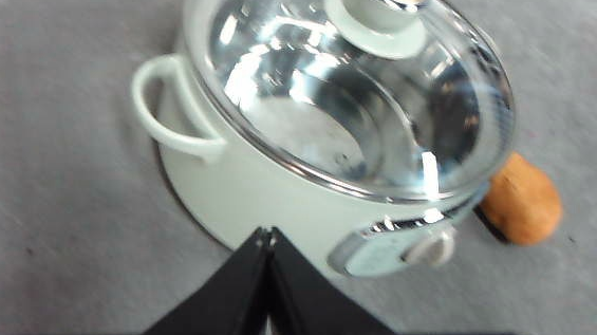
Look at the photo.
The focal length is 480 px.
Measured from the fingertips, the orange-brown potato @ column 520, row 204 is 36.7 centimeters away.
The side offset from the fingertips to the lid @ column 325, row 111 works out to 5.6 centimeters right.
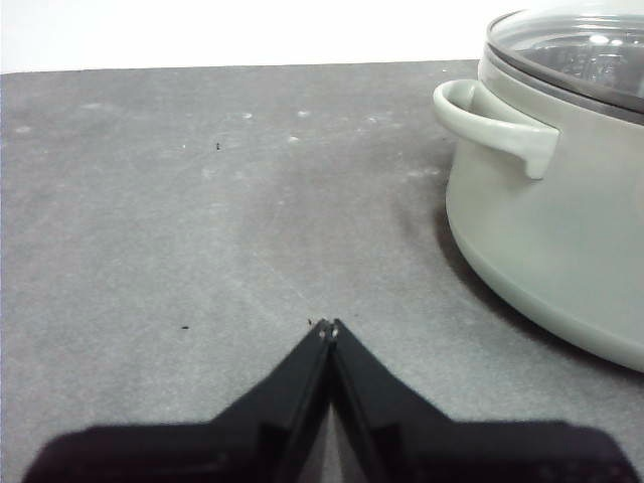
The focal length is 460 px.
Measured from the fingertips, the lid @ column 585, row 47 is 31.0 centimeters away.
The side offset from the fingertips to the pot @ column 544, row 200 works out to 10.1 centimeters right.
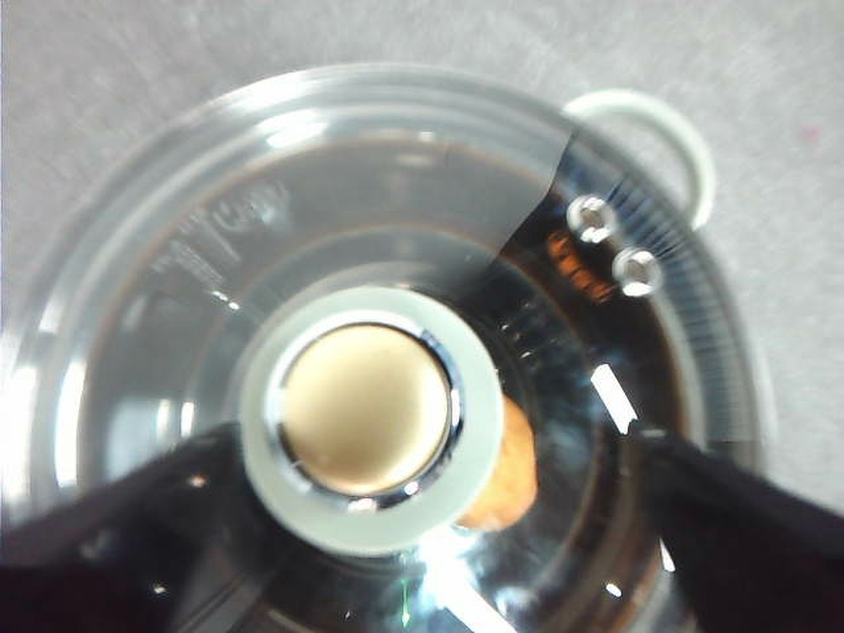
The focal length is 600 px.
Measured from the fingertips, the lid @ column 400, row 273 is 15.7 centimeters away.
